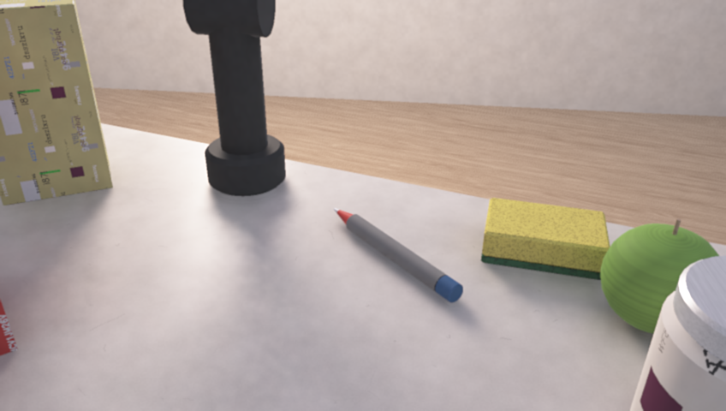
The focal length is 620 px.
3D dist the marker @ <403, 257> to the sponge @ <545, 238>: 102mm
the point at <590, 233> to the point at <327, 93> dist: 2341mm
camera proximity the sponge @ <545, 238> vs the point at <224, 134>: The sponge @ <545, 238>
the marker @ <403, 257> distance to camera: 443mm
